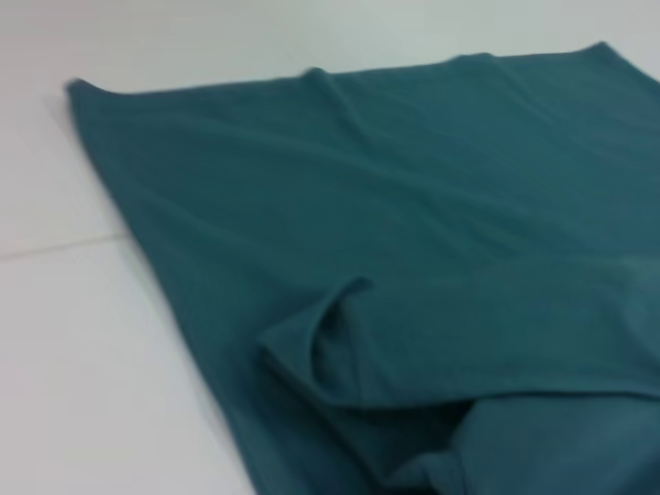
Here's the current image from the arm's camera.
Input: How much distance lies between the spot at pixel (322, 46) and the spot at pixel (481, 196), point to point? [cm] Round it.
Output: Roughly 22cm
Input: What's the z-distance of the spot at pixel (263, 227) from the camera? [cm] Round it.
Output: Roughly 34cm
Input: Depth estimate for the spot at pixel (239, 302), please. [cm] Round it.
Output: Roughly 29cm
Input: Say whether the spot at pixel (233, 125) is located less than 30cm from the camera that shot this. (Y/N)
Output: N
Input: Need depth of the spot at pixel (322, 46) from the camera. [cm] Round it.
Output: Roughly 54cm
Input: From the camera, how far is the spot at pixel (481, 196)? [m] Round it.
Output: Roughly 0.40m
